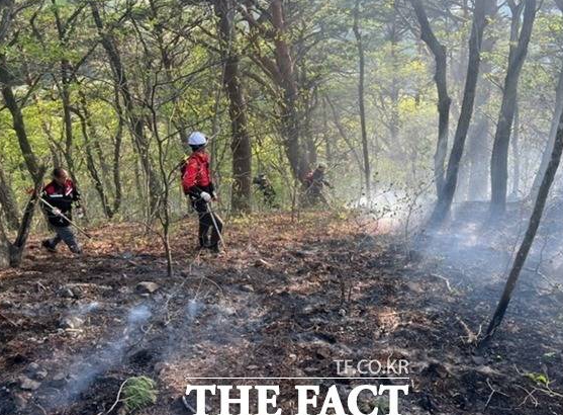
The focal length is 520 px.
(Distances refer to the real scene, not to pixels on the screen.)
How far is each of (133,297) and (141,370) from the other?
62.7 inches

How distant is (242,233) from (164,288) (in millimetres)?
3479

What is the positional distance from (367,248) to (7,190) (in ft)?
32.0

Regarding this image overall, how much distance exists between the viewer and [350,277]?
725cm

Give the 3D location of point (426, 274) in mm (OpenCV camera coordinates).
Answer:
(2086, 969, 7499)

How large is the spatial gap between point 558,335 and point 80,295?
5.23 meters

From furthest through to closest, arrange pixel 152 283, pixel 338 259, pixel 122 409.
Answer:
pixel 338 259 > pixel 152 283 > pixel 122 409

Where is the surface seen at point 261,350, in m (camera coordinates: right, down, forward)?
(-0.19, 1.38, 5.09)

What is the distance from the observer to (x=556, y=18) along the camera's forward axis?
13876mm

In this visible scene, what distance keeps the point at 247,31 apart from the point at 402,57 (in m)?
11.5

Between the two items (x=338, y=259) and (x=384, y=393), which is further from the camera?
(x=338, y=259)

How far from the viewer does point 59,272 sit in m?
6.85

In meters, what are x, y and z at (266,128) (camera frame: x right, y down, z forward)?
(-0.41, -2.18, 14.31)

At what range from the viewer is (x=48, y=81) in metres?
14.3

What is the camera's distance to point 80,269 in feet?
23.0

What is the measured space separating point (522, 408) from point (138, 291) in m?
4.20

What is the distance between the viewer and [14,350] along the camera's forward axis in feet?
15.6

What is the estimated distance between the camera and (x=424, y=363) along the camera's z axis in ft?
16.0

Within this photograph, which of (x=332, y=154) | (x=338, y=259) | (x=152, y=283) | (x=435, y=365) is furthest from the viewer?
(x=332, y=154)

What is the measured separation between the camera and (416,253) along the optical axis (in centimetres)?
855

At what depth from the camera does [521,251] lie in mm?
5015

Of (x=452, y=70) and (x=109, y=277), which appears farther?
(x=452, y=70)
